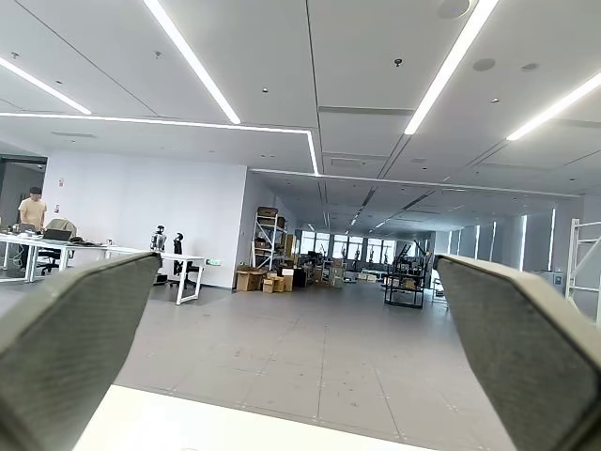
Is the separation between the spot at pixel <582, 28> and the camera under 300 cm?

yes

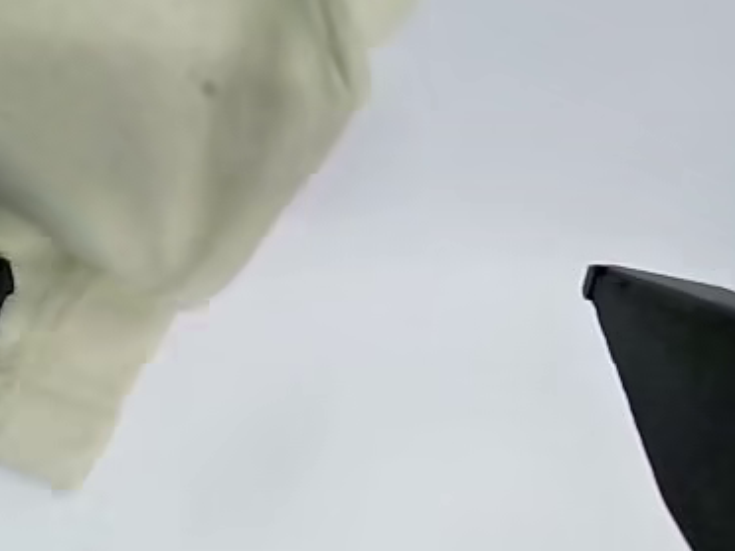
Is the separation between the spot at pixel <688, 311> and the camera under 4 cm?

no

